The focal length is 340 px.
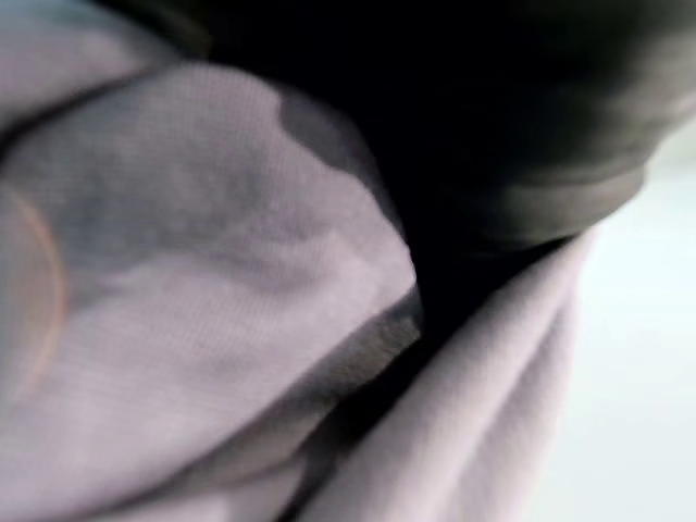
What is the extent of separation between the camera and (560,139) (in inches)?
2.34

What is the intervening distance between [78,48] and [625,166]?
0.324 feet

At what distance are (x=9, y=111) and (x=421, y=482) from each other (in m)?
0.09

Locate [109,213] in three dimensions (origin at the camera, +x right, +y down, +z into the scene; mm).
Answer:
(-39, -11, 54)

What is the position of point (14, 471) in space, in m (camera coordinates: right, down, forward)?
(-0.044, 0.025, 0.043)

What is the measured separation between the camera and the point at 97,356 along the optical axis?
0.05 meters

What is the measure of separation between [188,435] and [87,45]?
0.216 ft

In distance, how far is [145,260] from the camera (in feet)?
0.18

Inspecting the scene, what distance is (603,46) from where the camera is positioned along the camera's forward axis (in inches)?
1.89

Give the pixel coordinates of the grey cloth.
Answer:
(197, 326)

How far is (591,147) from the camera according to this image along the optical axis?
0.06 meters

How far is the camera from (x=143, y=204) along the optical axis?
0.181ft

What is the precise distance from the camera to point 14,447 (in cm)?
4.3

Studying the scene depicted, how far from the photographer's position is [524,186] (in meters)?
0.07

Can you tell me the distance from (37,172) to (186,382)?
0.04m
